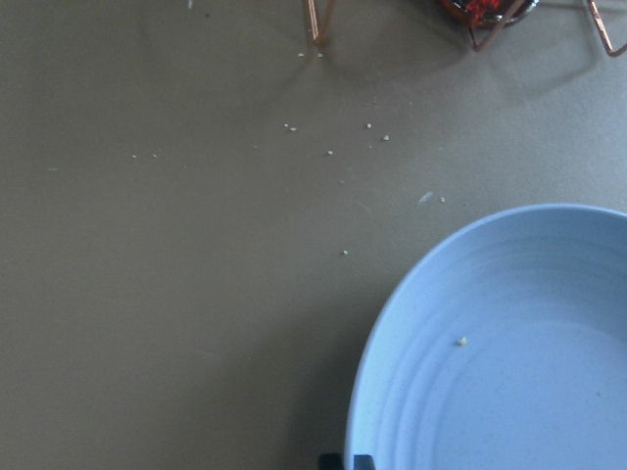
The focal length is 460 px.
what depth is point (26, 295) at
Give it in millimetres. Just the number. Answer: 171
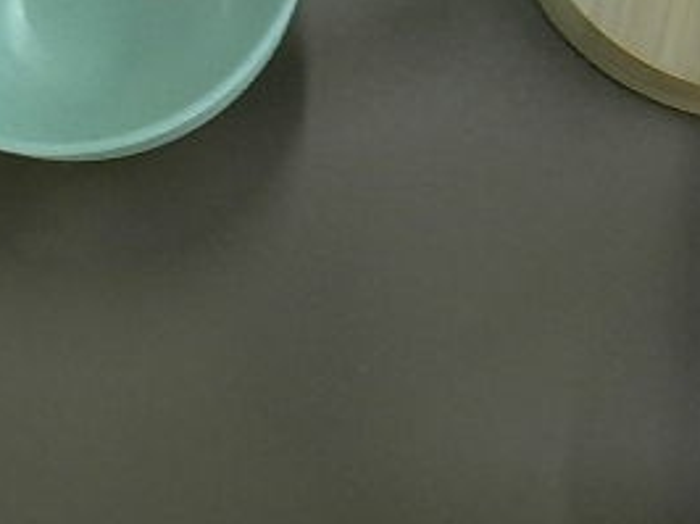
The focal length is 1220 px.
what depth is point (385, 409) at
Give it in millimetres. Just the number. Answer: 361
